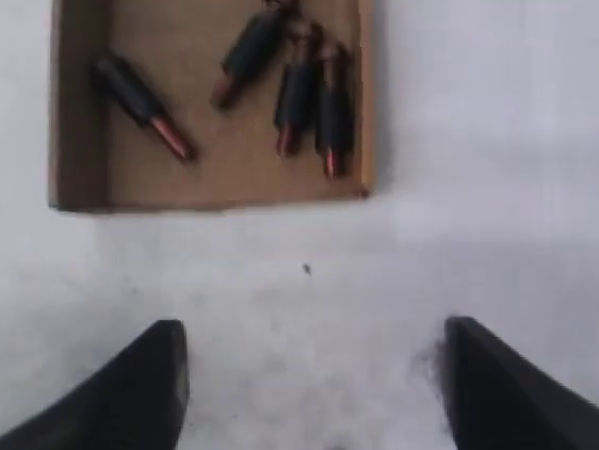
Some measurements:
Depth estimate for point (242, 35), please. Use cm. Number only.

28.5

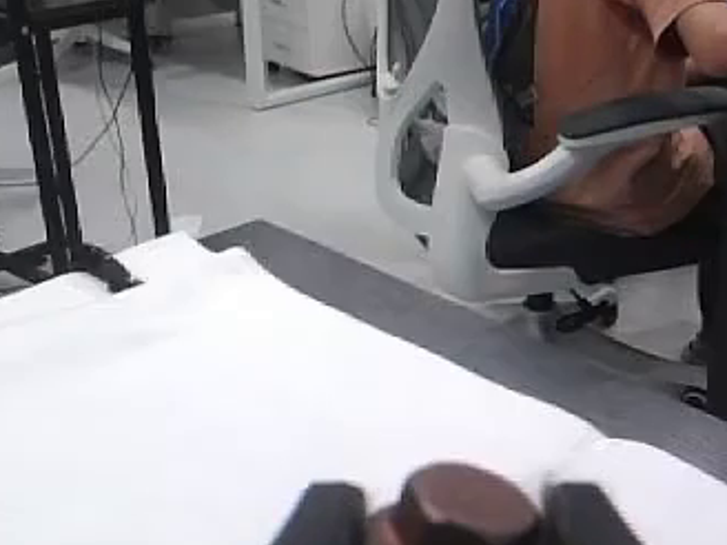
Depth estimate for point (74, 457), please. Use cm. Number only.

59.9

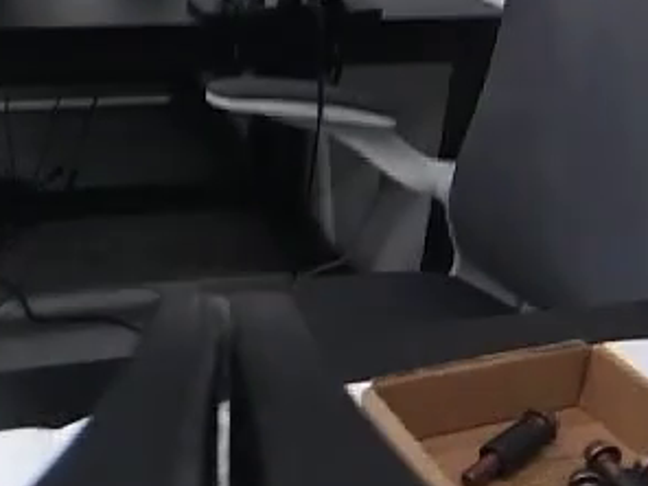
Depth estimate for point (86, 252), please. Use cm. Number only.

223.5

